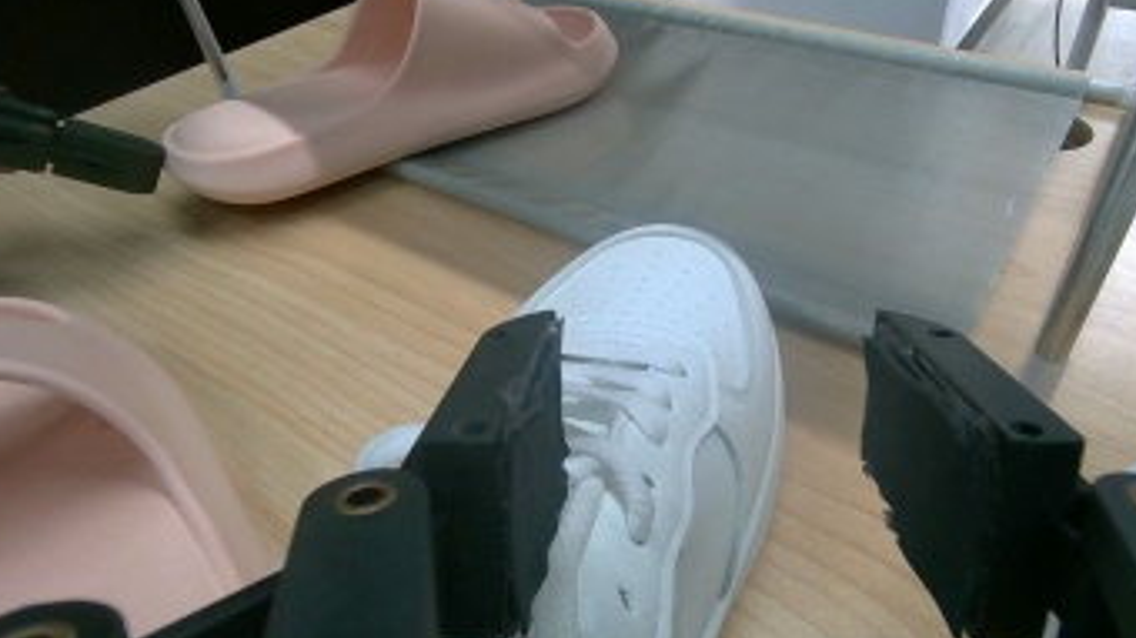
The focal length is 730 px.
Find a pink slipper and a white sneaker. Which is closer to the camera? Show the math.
Pink slipper: at (459, 61), depth ≈ 38.6 cm
White sneaker: at (673, 369), depth ≈ 18.1 cm
Compare the depths: 18.1 < 38.6
Answer: white sneaker
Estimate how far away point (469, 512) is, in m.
0.075
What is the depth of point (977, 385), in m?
0.081
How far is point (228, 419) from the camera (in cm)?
27.6
